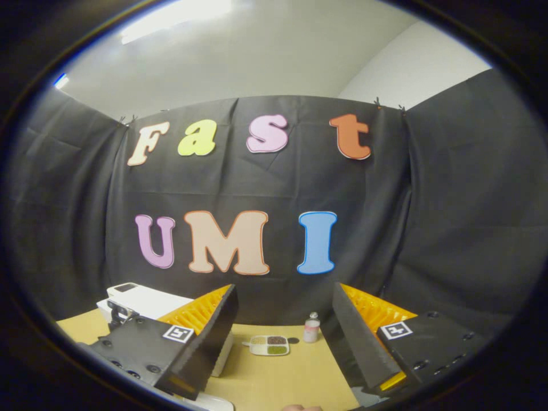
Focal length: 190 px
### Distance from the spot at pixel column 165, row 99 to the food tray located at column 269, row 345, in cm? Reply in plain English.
Measured point to point, the food tray located at column 269, row 345 and the spot at pixel column 165, row 99 are 300.3 cm apart.

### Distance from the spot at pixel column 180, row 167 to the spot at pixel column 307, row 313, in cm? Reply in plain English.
Measured point to point, the spot at pixel column 307, row 313 and the spot at pixel column 180, row 167 are 97.3 cm apart.

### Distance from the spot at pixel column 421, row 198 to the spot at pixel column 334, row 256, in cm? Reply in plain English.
Measured point to point, the spot at pixel column 334, row 256 and the spot at pixel column 421, row 198 are 48.8 cm apart.

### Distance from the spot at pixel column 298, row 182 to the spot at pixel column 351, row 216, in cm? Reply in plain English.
Measured point to point, the spot at pixel column 351, row 216 and the spot at pixel column 298, row 182 are 27.5 cm apart.

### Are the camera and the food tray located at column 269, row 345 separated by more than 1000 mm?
no

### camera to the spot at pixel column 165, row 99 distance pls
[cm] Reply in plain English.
The distance from the camera to the spot at pixel column 165, row 99 is 175.4 cm.

